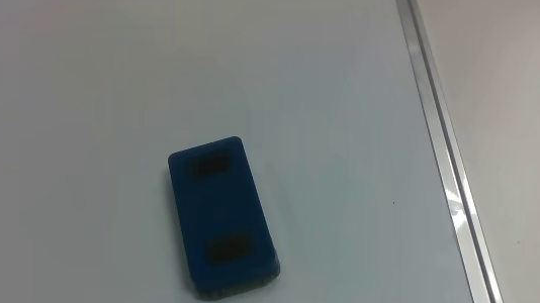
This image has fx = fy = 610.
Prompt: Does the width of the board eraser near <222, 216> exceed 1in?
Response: Yes

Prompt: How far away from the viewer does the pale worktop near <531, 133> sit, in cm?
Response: Roughly 44.2cm

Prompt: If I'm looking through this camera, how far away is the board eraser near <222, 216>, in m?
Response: Roughly 0.401m

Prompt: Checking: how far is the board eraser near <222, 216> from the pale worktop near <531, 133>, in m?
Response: Roughly 0.231m

